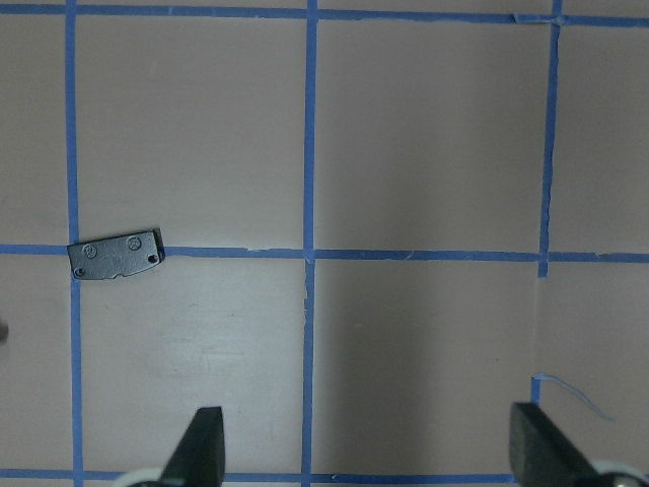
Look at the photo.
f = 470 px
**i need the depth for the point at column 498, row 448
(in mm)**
About 525 millimetres from the camera.

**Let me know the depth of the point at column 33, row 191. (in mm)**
468 millimetres, roughly.

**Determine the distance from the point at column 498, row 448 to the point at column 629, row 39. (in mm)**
I'd say 445 millimetres.

